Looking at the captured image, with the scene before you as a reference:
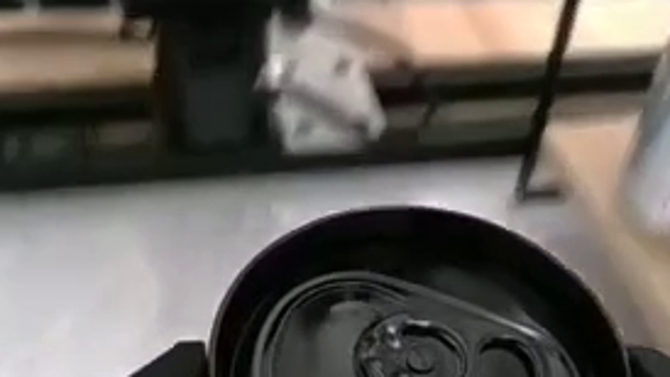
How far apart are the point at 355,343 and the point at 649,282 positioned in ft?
0.754

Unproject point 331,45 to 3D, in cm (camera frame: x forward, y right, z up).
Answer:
(46.2, -0.2, 8.1)

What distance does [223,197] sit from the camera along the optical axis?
40.5 cm

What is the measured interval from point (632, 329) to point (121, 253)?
0.235 metres

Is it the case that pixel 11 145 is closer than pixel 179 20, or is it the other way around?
pixel 179 20

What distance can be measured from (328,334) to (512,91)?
0.380 metres

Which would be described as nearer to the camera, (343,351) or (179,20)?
(343,351)

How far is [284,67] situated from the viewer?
1.344ft

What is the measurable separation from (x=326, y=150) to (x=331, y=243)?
0.292 m

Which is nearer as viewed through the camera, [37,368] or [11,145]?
[37,368]

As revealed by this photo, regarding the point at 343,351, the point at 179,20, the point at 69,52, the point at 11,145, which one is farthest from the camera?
the point at 69,52

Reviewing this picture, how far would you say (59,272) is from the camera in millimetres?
360

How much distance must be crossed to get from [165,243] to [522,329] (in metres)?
0.283

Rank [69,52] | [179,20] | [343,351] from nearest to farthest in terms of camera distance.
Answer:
[343,351] < [179,20] < [69,52]

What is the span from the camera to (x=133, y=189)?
40.6cm

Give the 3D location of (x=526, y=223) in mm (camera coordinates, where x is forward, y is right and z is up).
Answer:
(401, 96, -18)

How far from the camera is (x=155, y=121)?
0.412 m

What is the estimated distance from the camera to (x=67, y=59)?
0.463m

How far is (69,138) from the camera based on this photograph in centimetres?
40.9

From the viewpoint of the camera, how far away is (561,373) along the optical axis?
0.358ft

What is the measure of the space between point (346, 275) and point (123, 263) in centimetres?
26.5

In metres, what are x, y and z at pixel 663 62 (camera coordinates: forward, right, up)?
(0.299, 0.122, 0.047)

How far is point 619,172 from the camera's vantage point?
357 millimetres
